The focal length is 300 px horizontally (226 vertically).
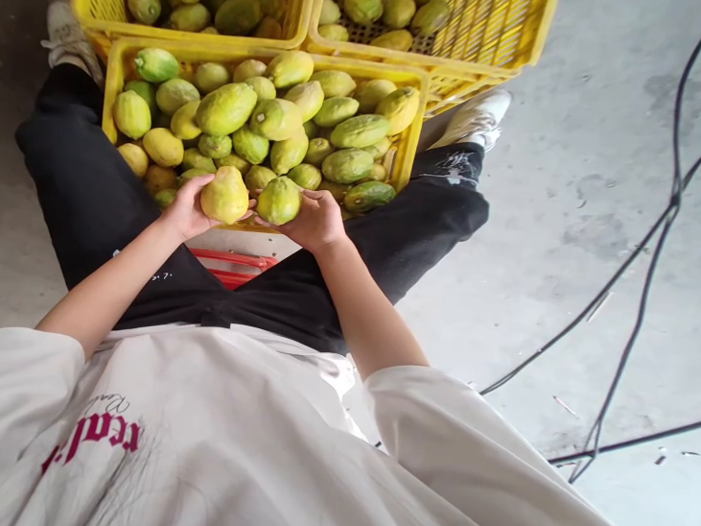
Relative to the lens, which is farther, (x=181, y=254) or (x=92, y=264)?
(x=181, y=254)

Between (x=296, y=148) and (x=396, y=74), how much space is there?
0.209 m

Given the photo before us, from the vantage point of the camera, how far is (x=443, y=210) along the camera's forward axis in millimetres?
481

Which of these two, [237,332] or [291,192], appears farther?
[291,192]

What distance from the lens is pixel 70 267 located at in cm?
27.8

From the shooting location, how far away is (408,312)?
92.9 centimetres

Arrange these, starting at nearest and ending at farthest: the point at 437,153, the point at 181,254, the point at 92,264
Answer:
the point at 92,264
the point at 181,254
the point at 437,153

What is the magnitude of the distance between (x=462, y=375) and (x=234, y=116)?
1.047m

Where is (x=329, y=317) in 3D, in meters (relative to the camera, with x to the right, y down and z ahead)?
(-0.024, 0.086, 0.377)

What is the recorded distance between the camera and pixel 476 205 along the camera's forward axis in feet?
1.604

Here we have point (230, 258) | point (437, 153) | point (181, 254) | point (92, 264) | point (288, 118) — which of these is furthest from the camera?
point (437, 153)

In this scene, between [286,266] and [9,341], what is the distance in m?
0.330

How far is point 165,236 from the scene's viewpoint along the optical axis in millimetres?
317

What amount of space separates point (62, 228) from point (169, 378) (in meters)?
0.281

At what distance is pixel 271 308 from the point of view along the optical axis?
1.094 feet

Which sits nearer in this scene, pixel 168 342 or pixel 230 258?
pixel 168 342

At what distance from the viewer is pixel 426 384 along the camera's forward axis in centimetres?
31.0

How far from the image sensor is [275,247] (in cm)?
72.6

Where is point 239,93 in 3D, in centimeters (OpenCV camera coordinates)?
(-12.8, -28.3, 35.0)

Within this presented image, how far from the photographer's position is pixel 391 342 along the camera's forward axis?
34.5cm

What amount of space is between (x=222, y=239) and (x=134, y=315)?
0.436 metres

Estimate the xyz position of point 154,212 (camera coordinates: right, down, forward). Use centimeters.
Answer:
(-26.7, -9.8, 36.5)

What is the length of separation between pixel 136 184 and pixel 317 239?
0.281m
